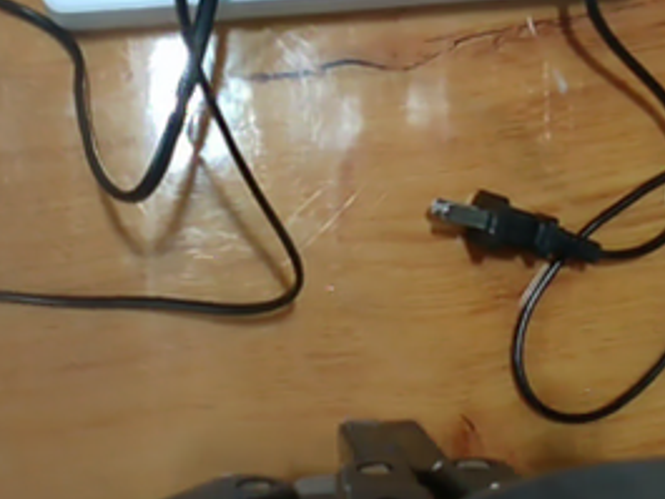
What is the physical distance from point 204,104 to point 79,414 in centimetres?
12.1

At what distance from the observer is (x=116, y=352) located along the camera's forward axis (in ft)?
1.321

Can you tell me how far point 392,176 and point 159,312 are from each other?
0.320 feet

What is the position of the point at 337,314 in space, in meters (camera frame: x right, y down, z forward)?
(0.002, 0.023, 0.411)

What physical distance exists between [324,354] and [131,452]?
7.7 centimetres

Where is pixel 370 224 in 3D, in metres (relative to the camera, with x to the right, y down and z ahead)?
(0.013, -0.009, 0.413)

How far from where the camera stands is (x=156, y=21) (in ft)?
1.304

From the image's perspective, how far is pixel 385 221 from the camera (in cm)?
41.4

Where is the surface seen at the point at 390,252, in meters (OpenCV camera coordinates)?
(0.020, 0.001, 0.414)

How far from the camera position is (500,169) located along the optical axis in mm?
419

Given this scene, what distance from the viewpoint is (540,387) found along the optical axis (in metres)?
0.418

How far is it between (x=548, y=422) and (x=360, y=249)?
0.089m

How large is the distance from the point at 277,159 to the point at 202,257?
0.045 m

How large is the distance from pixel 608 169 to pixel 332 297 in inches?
4.30

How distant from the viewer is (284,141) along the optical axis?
16.18 inches

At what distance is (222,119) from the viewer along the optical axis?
0.404m

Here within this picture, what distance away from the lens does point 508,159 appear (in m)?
0.419

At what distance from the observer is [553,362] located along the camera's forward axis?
418 millimetres
